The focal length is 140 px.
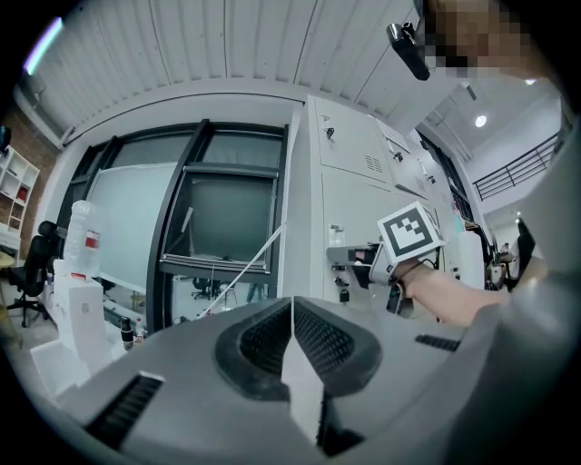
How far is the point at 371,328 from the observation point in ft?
0.19

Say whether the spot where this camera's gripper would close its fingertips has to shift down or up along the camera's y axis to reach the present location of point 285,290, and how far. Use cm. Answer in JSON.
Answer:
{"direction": "down", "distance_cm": 18.8}

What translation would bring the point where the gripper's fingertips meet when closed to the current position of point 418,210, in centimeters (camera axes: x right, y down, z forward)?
(16.4, -8.4, 3.5)

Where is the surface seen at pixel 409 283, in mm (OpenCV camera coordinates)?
(169, 74, 154)

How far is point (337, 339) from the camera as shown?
0.204ft

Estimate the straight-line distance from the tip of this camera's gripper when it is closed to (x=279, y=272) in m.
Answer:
0.81

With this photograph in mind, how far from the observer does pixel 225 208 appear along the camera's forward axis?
1089 millimetres

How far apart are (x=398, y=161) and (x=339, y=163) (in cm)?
32.6

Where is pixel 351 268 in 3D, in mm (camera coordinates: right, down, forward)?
(128, 77, 275)

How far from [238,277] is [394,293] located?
2.046ft

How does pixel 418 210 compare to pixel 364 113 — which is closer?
pixel 418 210

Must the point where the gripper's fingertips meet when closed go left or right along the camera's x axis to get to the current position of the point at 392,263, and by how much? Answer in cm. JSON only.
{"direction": "right", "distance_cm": 12.2}

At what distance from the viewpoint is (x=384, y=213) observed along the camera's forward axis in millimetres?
366

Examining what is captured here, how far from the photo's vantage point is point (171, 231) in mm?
869

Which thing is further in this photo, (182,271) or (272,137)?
(272,137)

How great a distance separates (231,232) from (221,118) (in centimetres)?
135.1

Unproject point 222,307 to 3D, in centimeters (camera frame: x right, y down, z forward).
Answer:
(-65.3, 70.9, 112.1)

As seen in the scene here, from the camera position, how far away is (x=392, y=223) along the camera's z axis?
16.3 centimetres

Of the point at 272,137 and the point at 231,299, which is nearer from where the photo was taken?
the point at 231,299

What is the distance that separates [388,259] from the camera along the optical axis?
157 mm

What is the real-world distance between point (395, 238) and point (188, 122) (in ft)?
7.13

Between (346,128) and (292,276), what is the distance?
59.1cm

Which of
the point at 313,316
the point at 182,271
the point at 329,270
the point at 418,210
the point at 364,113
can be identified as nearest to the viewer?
the point at 313,316

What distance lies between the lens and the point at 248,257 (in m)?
1.05

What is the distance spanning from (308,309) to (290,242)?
468 millimetres

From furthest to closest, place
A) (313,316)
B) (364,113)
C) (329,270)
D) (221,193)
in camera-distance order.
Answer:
(364,113), (221,193), (329,270), (313,316)

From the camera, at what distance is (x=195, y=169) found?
99.2 cm
